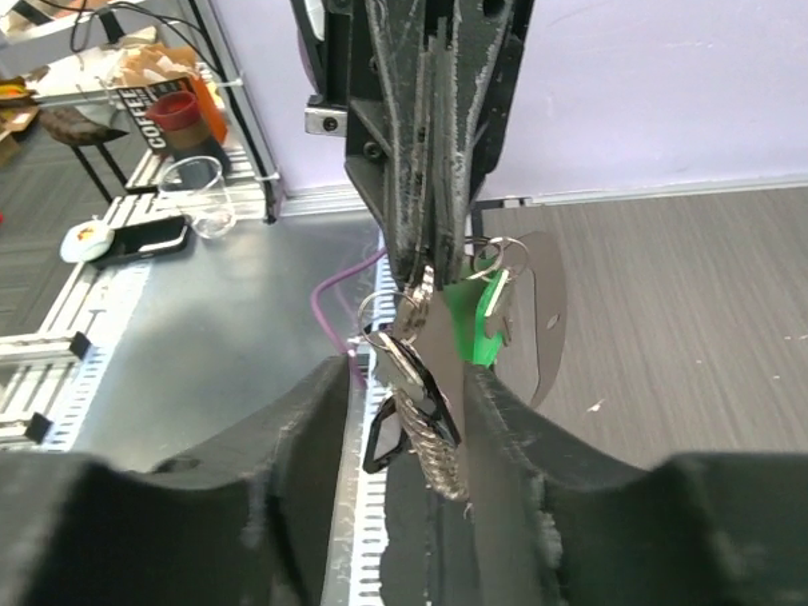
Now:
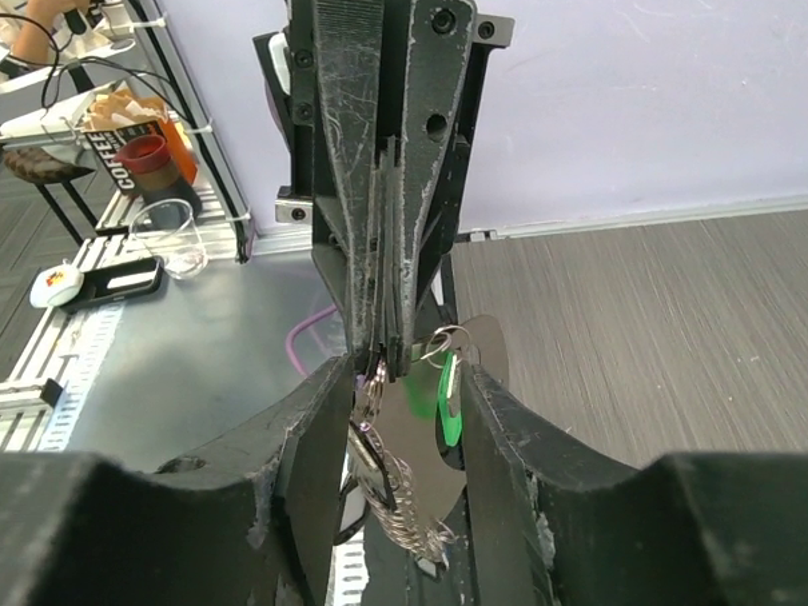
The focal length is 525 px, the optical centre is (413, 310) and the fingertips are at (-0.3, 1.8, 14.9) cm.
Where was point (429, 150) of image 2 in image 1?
[484, 32]
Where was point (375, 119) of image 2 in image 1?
out of view
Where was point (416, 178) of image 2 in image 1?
[469, 62]
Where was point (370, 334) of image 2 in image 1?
[417, 233]
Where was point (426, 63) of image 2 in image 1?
out of view
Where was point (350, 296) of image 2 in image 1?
[394, 194]
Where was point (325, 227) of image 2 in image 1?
[361, 133]
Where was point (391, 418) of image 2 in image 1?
[434, 337]
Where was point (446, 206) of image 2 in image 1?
[494, 114]
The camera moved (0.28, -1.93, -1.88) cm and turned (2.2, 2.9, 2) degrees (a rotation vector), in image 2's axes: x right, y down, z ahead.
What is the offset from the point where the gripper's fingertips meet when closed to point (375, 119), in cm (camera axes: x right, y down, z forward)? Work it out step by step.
Same point in image 1: out of view, so can't triangulate
Depth ≈ 16.8 cm
Right of the camera = (x - centre x) * depth / focal length = (375 - 413) * 16.8 / 525 = -1.2 cm
Down from the camera = (y - centre y) * depth / focal length = (119 - 310) * 16.8 / 525 = -6.1 cm
Offset = (right, down, depth) - fingertips = (-1.2, -6.1, 16.8) - (-0.3, 1.8, 14.9) = (-0.9, -7.9, 1.9) cm
Is that point where the fingertips would close? no
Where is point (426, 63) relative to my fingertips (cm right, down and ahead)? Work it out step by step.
Same point in image 1: out of view, so can't triangulate
Depth ≈ 16.7 cm
Right of the camera = (x - centre x) * depth / focal length = (426 - 413) * 16.7 / 525 = 0.4 cm
Down from the camera = (y - centre y) * depth / focal length = (63 - 310) * 16.7 / 525 = -7.9 cm
Offset = (right, down, depth) - fingertips = (0.4, -7.9, 16.7) - (-0.3, 1.8, 14.9) = (0.7, -9.7, 1.8) cm
Is that point where the fingertips would close? no
